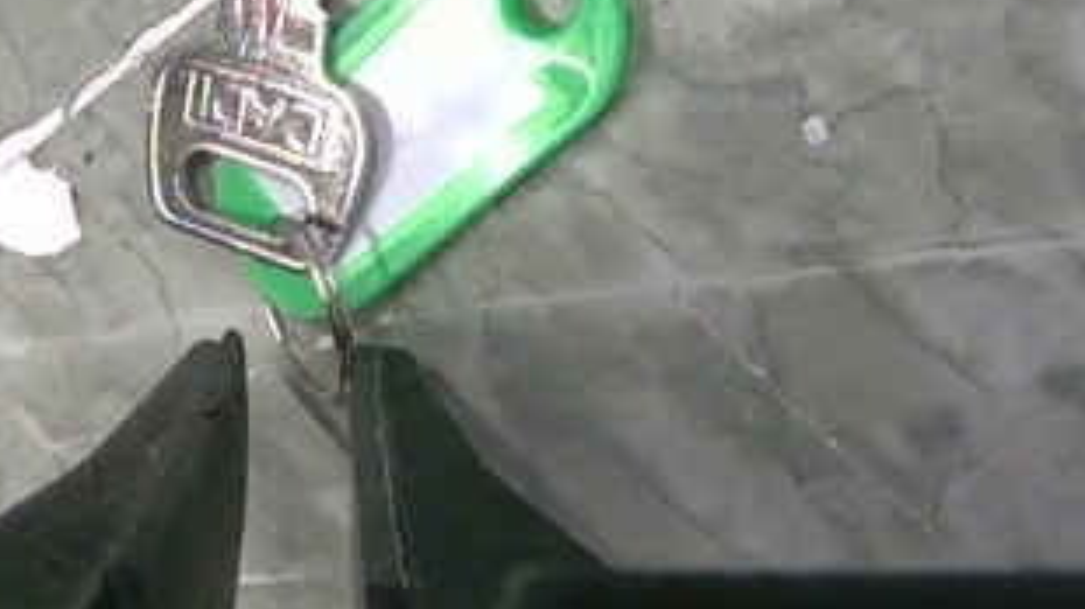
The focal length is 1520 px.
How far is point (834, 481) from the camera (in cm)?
14.0
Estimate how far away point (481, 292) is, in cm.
14.9
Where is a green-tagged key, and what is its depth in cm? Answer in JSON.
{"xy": [481, 54], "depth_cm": 14.1}
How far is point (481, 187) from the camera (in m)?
0.144
